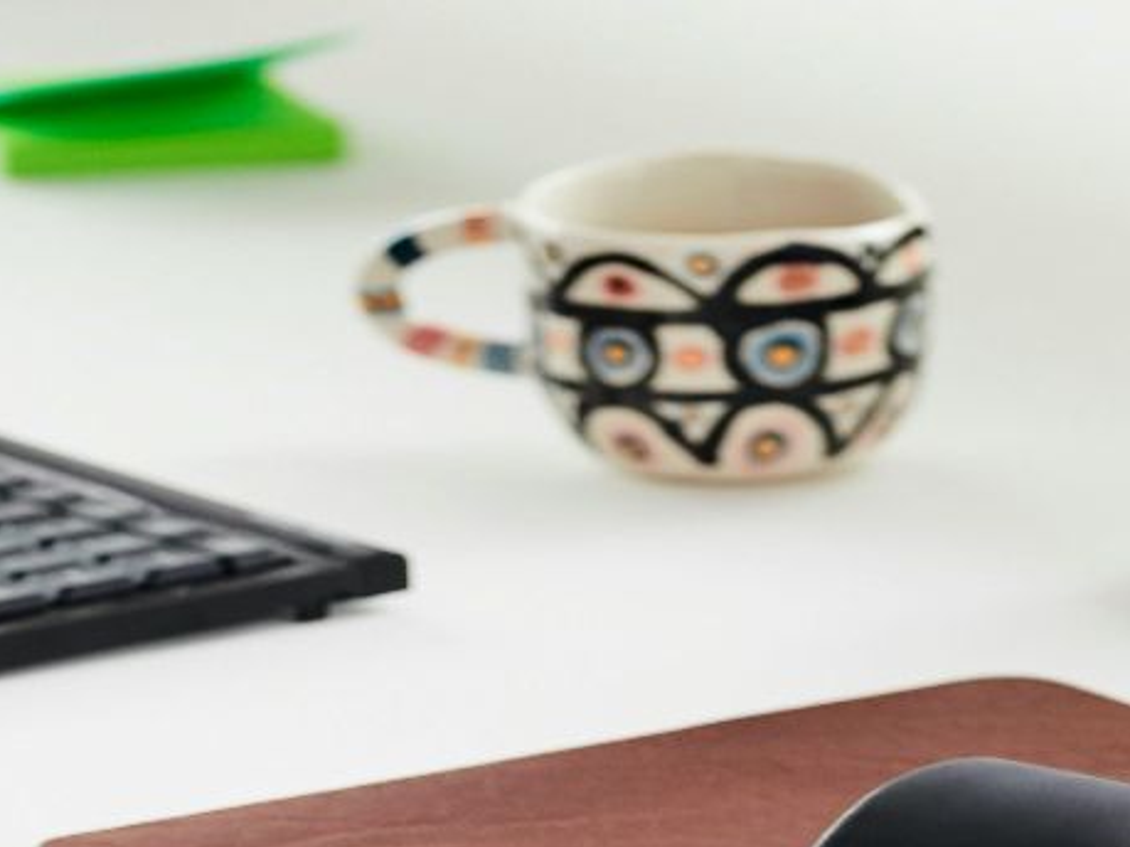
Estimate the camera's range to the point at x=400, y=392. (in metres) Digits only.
1.57
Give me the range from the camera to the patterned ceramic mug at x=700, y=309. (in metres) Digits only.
1.47
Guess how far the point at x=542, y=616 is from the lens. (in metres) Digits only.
1.37
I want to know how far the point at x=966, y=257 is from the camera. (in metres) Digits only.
1.66
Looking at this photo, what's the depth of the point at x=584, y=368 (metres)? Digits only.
1.49
